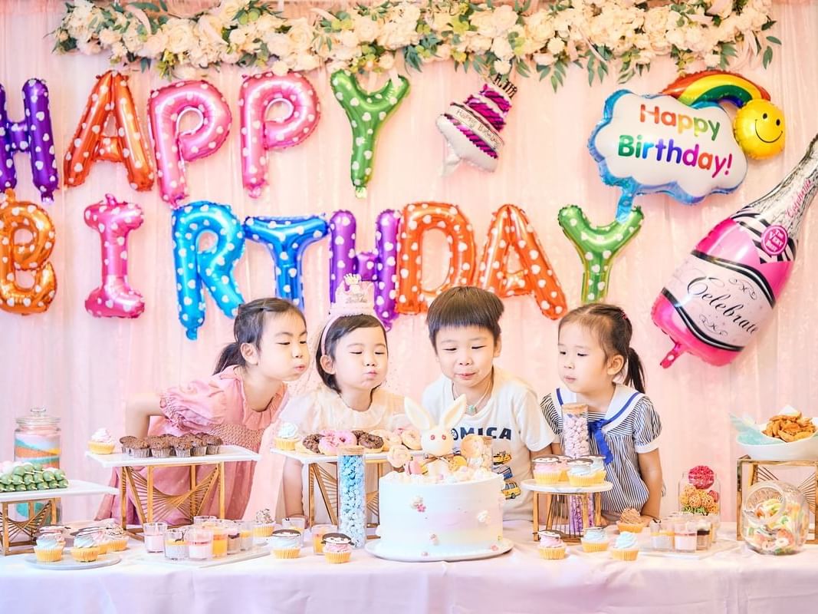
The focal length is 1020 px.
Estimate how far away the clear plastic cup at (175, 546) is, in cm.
250.6
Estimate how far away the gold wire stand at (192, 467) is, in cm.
288.5
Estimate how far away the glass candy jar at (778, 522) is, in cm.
263.3
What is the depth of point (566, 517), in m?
2.76
